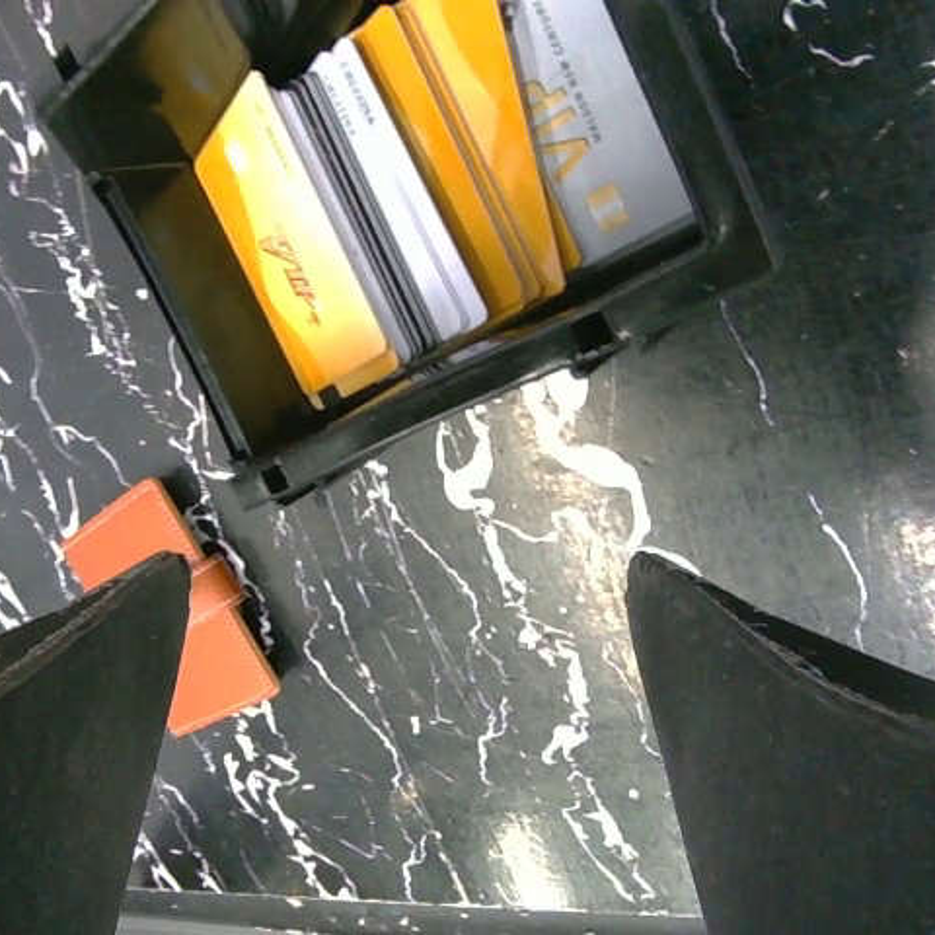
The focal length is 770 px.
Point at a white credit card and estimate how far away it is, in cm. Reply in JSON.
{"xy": [425, 244], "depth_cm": 21.1}
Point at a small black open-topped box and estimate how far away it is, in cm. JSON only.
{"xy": [131, 112], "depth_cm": 20.3}
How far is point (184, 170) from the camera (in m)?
0.25
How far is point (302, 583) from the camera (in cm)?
30.9
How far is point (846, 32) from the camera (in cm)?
17.7
